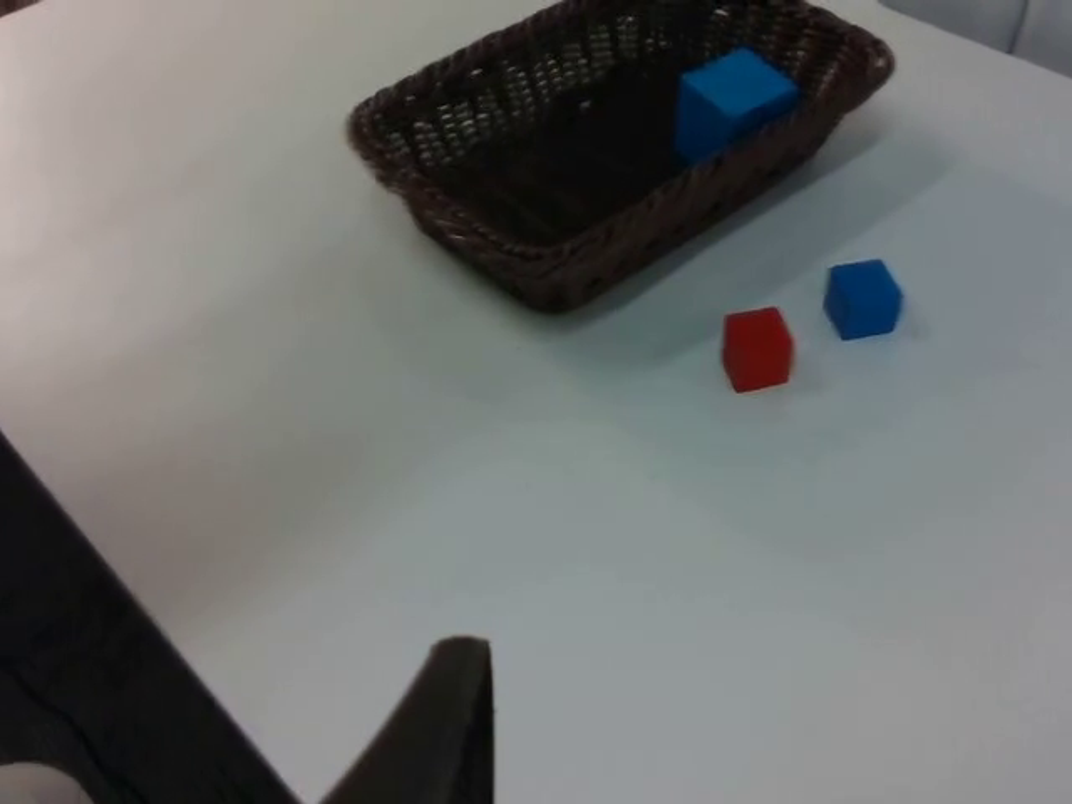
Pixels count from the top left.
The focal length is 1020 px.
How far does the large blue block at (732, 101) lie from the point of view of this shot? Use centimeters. 59 cm
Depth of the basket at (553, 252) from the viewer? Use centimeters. 51 cm
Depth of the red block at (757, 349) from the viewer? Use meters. 0.51 m
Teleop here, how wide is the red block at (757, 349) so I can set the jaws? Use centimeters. 4 cm
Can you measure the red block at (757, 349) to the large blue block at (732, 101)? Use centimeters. 16 cm
